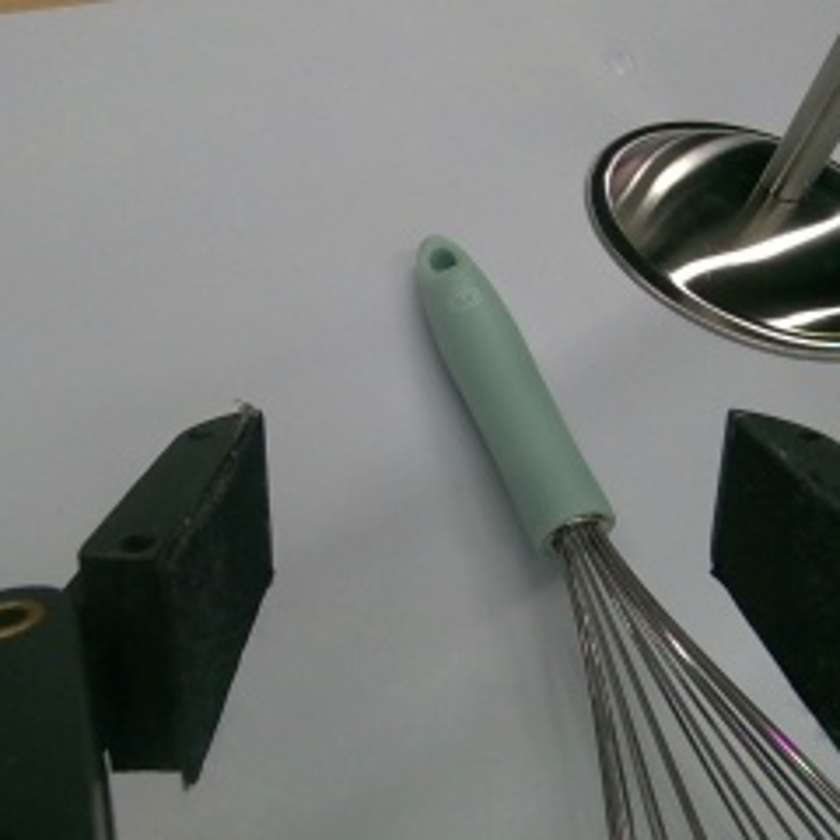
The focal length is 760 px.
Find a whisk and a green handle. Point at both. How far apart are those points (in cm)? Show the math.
Whisk: at (740, 792), depth ≈ 17.6 cm
Green handle: at (551, 481), depth ≈ 19.5 cm
Offset across the image ≈ 8.3 cm
Depth offset = 19.5 - 17.6 = 1.9 cm
Distance = √(offset across the image² + depth offset²) = √(8.3² + 1.9²) = 8.5 cm
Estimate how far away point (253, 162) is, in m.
0.300
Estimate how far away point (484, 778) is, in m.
0.174
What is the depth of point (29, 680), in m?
0.059
